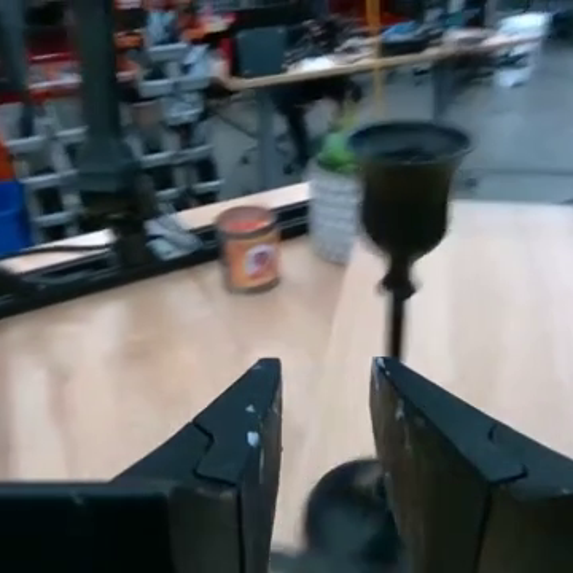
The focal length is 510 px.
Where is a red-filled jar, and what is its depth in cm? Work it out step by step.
Position in the image: (247, 223)
Endpoints: (243, 205), (257, 292)
Size in the image = √((257 − 243)² + (292 − 205)²) = 88 px
Real size ≈ 11.2 cm
Distance = focal length × real size ÷ size in the image = 510 × 11.2 ÷ 88 = 64.9 cm
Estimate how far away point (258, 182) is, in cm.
306.3
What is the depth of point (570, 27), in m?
5.532
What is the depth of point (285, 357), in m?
0.542
